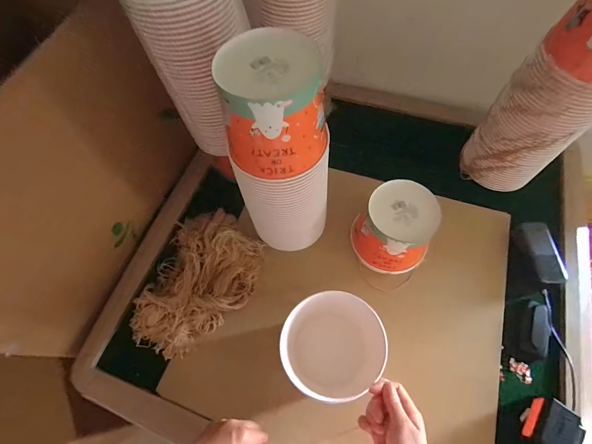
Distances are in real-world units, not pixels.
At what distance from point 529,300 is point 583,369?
13.8cm

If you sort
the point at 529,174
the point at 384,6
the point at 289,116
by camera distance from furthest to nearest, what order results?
the point at 384,6 > the point at 529,174 > the point at 289,116

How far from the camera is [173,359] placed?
0.61 metres

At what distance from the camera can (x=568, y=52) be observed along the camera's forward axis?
485 millimetres

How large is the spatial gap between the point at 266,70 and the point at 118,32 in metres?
0.38

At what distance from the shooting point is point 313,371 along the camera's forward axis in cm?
60.2

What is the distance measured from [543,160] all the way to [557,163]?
140 mm

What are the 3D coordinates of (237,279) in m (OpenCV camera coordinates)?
(-0.122, 0.121, 0.644)

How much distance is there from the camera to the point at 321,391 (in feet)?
1.95

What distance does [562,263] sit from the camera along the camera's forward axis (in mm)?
620

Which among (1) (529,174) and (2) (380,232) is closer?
(2) (380,232)

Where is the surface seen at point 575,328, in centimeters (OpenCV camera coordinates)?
(54.1, 20.6, 59.5)

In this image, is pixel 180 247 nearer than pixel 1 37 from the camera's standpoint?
No

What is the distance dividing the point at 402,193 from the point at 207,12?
1.403ft

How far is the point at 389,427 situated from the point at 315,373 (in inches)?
9.72

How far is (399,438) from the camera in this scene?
353 millimetres

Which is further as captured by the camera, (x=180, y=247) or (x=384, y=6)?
(x=384, y=6)

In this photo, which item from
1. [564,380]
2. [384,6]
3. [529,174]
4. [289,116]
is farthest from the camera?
[384,6]

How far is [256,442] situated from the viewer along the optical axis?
15.79 inches

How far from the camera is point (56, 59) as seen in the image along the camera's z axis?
1.546ft

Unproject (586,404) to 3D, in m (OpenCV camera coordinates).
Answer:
(0.511, 0.322, 0.542)

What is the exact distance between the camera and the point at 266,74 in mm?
366

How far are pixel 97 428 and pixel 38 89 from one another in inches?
43.75
